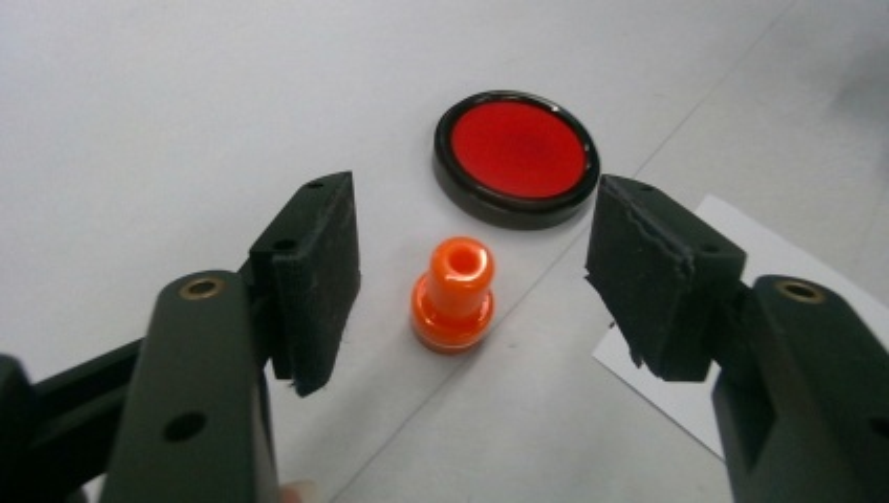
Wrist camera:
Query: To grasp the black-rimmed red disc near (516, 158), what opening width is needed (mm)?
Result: 66mm
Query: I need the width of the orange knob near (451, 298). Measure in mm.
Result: 24mm
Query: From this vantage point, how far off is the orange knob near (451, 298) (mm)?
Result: 124mm
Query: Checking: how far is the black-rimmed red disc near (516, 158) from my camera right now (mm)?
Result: 181mm
